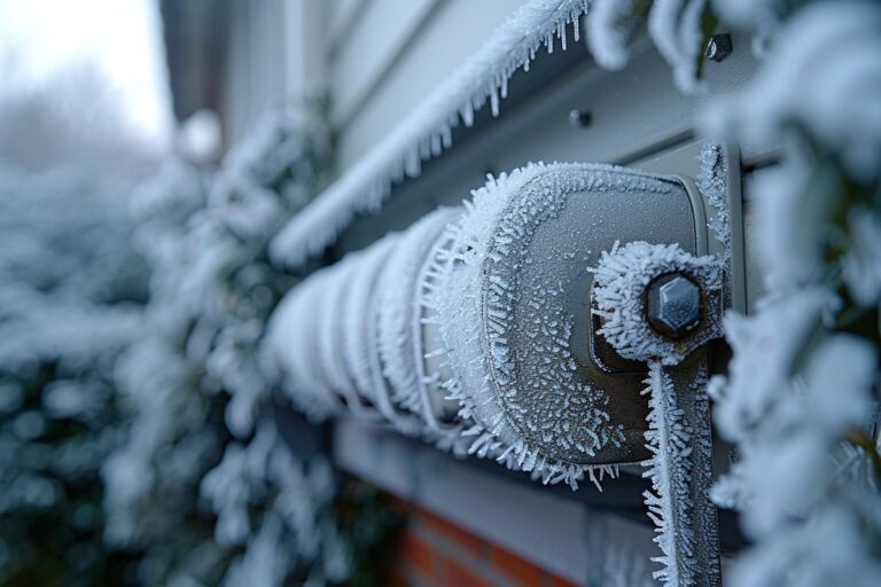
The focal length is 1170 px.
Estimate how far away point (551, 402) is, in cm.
35.6
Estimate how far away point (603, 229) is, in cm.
36.5
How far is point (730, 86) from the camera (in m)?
0.382
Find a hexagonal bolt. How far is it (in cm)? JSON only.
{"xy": [673, 305], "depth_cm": 34.6}
